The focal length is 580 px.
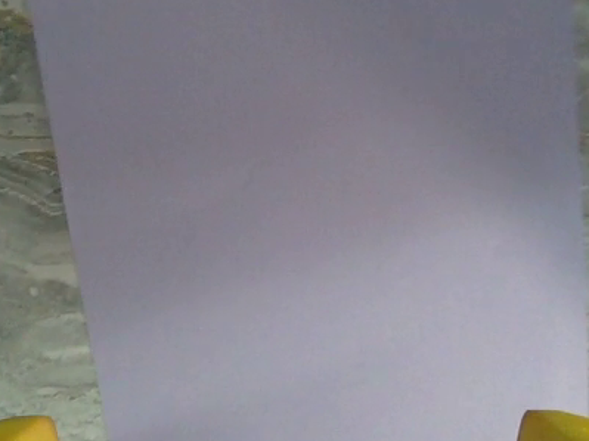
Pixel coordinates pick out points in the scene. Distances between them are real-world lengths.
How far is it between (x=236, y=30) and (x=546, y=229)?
14.5 cm

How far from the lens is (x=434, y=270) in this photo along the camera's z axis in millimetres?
216

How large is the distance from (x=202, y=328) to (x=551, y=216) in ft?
0.48

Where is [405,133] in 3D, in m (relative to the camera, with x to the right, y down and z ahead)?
(0.039, -0.031, 0.206)

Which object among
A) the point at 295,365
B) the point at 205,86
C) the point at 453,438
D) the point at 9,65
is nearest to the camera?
the point at 9,65

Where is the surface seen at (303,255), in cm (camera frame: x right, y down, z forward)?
(0.3, 1.2, 19.6)

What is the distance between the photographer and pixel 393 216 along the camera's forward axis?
0.21m

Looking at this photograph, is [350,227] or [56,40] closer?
[56,40]

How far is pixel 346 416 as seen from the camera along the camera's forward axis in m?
0.21

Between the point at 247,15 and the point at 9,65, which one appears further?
the point at 247,15

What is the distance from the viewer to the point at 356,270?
0.670ft

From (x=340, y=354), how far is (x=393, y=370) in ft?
0.08

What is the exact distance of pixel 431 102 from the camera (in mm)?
209

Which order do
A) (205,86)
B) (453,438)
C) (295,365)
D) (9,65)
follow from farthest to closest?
1. (453,438)
2. (295,365)
3. (205,86)
4. (9,65)

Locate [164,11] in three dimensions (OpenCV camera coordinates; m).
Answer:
(-0.039, -0.062, 0.172)

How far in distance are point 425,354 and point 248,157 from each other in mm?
101

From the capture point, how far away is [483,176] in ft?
0.72

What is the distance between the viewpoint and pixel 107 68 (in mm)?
167

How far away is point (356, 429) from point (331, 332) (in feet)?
0.13

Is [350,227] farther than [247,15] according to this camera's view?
Yes

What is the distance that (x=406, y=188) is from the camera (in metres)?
0.21

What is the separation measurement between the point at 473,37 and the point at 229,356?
0.14 meters

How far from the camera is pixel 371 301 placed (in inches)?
8.17
